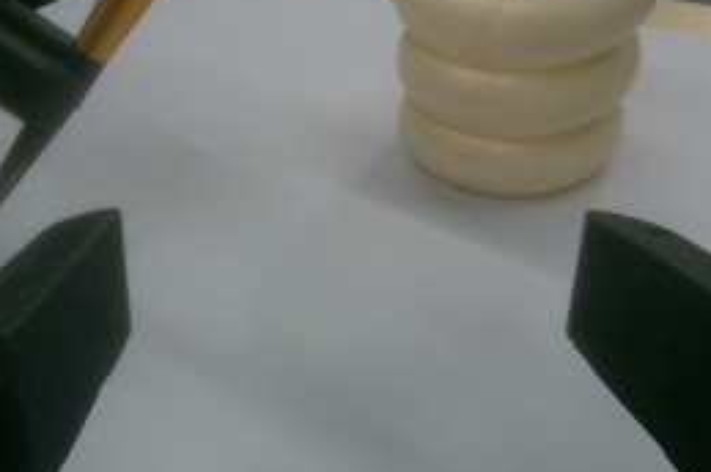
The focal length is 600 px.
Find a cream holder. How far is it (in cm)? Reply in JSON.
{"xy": [517, 45], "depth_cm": 22.0}
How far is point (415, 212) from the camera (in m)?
0.28
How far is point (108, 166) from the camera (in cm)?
34.0
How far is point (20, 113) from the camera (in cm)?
20.1
